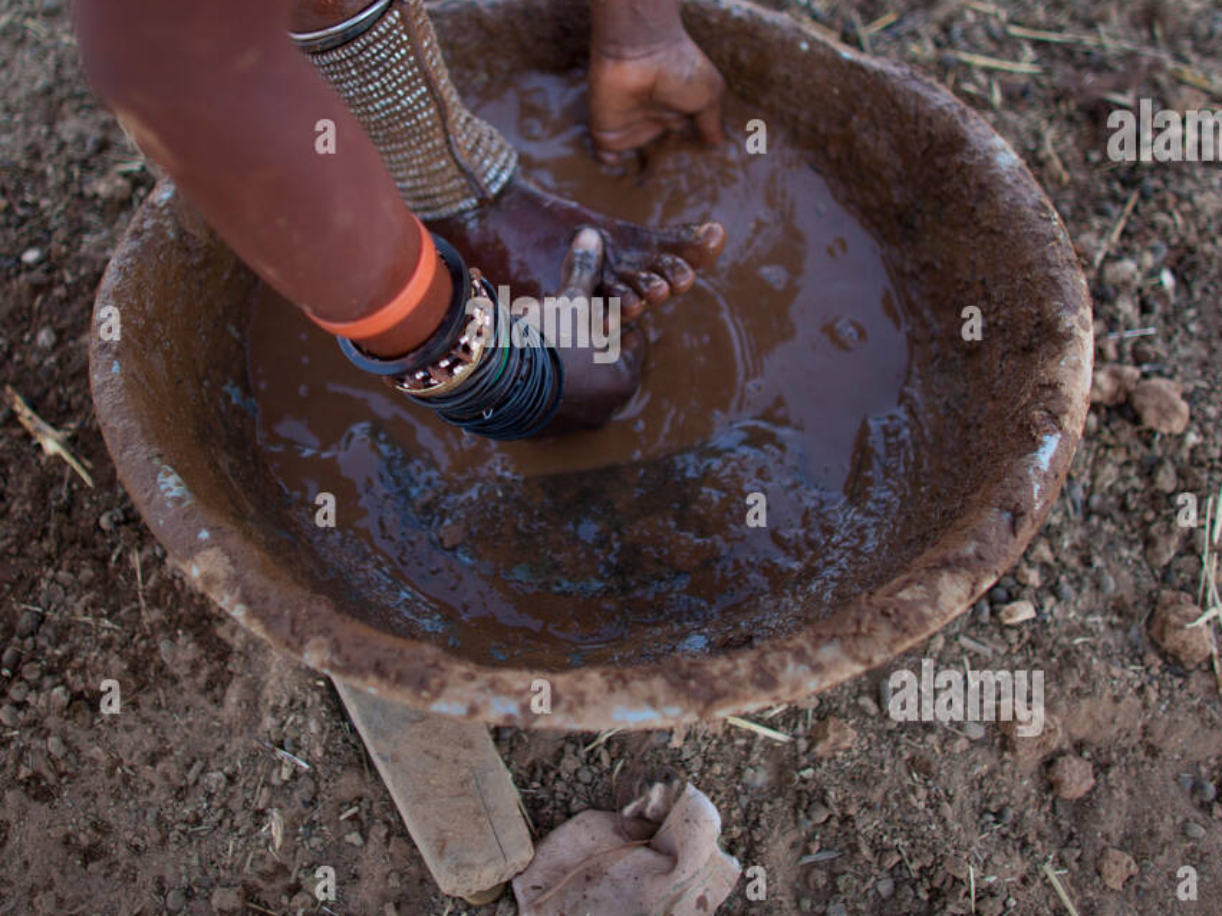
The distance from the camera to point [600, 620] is 0.859 metres.
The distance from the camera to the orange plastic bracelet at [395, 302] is 0.672 metres.
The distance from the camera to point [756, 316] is 0.991 metres.
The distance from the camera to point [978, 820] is 0.946 metres.
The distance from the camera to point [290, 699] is 0.990 metres.
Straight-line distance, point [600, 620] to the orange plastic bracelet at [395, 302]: 0.298 metres.
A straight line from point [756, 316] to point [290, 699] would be 0.466 metres long.
